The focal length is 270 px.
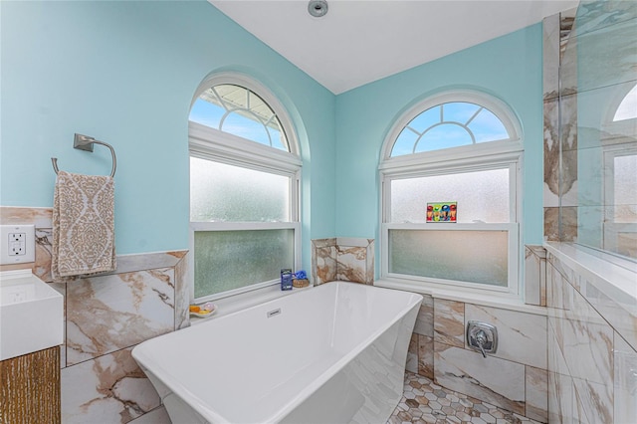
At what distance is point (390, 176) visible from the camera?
2.59 metres

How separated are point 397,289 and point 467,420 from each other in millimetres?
940

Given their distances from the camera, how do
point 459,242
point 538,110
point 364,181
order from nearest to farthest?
1. point 538,110
2. point 459,242
3. point 364,181

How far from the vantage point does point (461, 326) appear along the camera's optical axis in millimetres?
1975

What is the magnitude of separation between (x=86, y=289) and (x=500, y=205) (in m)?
2.59

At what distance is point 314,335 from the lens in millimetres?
2191

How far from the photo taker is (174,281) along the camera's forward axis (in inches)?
58.4

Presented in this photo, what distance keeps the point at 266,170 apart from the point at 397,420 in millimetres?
1984

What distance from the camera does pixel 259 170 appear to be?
7.23 feet

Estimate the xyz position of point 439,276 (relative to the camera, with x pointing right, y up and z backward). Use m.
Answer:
(1.03, -0.55, -2.29)

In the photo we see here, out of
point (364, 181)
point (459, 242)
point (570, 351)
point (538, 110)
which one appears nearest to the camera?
point (570, 351)

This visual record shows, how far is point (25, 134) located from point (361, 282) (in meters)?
2.38

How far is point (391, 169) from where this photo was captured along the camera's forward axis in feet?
8.28

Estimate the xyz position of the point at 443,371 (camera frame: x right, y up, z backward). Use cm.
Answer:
(94, -121, -203)

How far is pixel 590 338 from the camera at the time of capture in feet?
2.81

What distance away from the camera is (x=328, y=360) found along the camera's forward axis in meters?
2.13

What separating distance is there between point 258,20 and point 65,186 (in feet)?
5.01

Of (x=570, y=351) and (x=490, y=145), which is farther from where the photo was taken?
(x=490, y=145)

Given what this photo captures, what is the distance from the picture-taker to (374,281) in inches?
98.3

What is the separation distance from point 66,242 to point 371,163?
2.21 m

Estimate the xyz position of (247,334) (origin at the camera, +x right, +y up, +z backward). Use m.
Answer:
(-0.46, -0.79, -1.72)

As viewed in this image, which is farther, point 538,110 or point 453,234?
point 453,234
